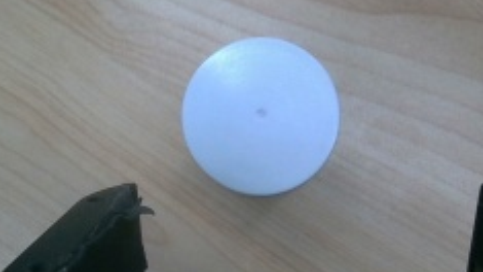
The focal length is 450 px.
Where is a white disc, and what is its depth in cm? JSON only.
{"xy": [259, 97], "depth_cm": 11.3}
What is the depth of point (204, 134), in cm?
11.2
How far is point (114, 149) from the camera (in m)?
0.164
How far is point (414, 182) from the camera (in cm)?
16.5
